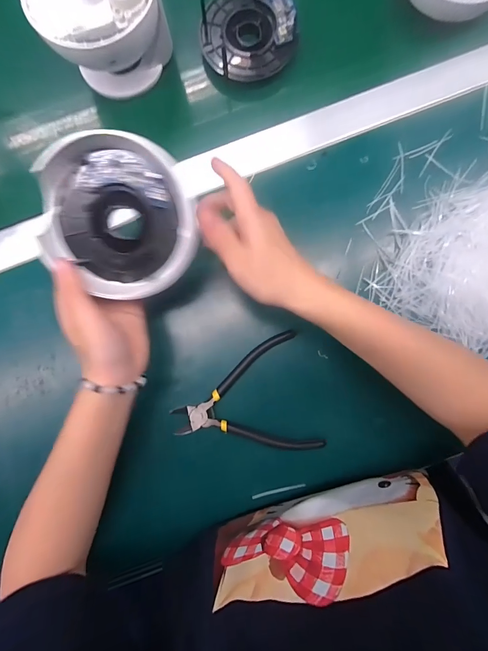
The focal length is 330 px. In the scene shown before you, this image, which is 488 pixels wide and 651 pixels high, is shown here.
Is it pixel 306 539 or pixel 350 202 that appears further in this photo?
pixel 350 202

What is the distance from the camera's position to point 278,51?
343 millimetres

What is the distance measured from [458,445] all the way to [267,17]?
467mm

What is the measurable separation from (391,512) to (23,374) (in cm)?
36.2

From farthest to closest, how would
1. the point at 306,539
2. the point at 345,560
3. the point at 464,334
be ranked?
the point at 464,334
the point at 306,539
the point at 345,560

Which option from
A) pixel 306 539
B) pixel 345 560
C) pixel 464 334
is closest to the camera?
pixel 345 560

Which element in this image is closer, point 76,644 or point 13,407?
point 76,644

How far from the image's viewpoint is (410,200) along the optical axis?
13.62 inches

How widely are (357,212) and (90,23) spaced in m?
0.30

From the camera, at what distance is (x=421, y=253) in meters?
0.34

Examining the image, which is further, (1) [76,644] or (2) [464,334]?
(2) [464,334]

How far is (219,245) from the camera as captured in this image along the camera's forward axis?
231 millimetres

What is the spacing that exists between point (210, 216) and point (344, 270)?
17.9cm

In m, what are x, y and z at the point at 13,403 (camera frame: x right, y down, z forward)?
(-0.243, 0.082, 0.344)

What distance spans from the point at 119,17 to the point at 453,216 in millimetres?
366

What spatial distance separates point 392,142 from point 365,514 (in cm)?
35.7

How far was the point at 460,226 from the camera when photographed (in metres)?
0.34

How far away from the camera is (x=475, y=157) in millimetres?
345

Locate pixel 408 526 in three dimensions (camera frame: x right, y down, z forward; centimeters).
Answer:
(10.8, 13.1, 21.4)

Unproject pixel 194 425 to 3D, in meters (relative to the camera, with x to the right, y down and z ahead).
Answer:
(-0.050, 0.101, 0.331)

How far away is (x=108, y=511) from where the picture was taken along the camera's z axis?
1.019ft

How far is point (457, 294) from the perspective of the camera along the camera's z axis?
0.34m

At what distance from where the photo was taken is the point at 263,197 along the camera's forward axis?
13.79 inches
